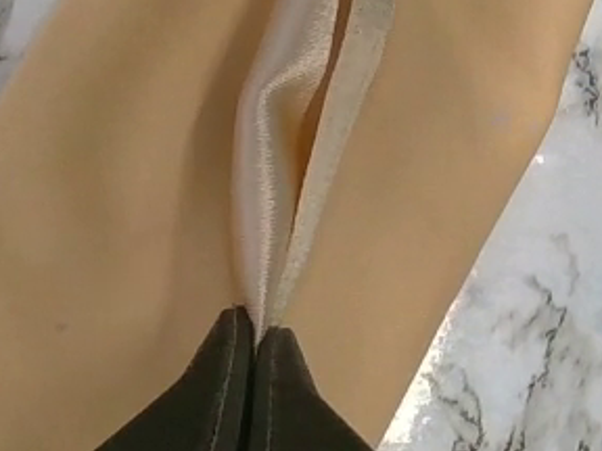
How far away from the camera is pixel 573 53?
0.174 m

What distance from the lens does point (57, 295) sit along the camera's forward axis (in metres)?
0.164

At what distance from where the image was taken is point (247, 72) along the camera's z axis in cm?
16.4

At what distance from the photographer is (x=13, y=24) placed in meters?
0.168

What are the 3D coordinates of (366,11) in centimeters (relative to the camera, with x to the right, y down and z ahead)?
(1.2, -4.0, 15.6)

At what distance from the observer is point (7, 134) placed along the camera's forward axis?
6.42 inches

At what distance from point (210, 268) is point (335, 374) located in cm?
3.3

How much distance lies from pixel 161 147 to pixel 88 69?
21mm

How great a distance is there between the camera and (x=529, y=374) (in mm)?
186

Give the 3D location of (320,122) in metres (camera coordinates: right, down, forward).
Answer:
(0.004, -0.019, 0.152)

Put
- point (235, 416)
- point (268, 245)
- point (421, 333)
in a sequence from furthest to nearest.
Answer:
point (421, 333) → point (268, 245) → point (235, 416)

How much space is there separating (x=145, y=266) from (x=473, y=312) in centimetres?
7.4

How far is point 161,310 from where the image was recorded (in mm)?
163

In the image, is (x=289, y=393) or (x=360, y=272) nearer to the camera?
(x=289, y=393)

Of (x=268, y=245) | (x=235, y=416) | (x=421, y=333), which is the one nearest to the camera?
(x=235, y=416)

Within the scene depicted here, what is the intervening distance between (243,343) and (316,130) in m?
0.044

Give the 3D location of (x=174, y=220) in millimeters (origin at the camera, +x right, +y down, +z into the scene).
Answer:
(-25, -1, 163)

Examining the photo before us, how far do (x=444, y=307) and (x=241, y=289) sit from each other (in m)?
0.043

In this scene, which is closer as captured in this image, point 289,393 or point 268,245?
point 289,393

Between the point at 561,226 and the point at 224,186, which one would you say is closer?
the point at 224,186

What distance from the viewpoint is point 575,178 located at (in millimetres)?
184

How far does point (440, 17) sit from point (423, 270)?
50 millimetres

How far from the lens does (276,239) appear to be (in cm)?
14.7
